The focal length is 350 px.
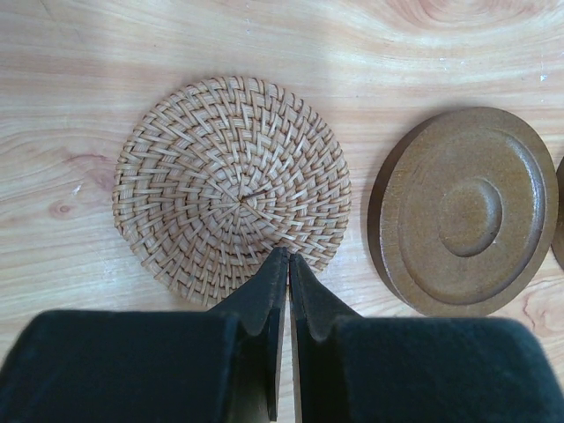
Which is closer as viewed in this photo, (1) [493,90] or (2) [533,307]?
(1) [493,90]

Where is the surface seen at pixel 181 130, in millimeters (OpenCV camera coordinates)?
(-41, -32, 133)

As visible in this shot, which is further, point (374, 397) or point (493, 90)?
point (493, 90)

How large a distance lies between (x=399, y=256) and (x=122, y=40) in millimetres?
148

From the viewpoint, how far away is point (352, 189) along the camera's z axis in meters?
0.163

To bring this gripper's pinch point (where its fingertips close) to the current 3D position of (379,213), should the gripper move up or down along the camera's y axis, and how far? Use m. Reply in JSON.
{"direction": "up", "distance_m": 0.019}

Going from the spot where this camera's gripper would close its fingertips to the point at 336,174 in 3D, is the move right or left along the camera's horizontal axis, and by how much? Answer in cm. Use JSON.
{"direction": "right", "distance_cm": 2.2}

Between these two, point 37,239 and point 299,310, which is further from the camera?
point 37,239

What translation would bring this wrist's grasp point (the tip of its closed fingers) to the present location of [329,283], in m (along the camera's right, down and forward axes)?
(0.021, 0.015, 0.018)

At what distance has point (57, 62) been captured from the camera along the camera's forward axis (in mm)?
125

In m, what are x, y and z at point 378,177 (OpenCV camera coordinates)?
(0.043, -0.018, 0.164)

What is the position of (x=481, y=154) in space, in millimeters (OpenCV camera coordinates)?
(97, -30, 170)

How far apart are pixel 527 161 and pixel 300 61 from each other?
0.419 feet

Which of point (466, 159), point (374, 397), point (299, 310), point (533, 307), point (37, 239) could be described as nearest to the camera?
point (374, 397)

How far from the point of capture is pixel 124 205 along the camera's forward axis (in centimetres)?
13.2

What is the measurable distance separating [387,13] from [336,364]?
165 mm

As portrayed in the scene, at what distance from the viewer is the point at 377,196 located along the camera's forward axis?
0.529 ft

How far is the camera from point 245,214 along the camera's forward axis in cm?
14.4

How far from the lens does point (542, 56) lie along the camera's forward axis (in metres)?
0.180

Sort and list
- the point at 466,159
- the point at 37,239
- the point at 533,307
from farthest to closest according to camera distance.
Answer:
1. the point at 533,307
2. the point at 466,159
3. the point at 37,239

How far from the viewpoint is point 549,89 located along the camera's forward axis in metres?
0.185

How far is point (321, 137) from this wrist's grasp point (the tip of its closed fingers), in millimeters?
55

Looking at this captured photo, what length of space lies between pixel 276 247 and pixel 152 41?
0.095 metres

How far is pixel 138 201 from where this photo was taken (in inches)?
5.22

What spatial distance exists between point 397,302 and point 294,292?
10.4 cm

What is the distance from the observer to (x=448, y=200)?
17.1cm
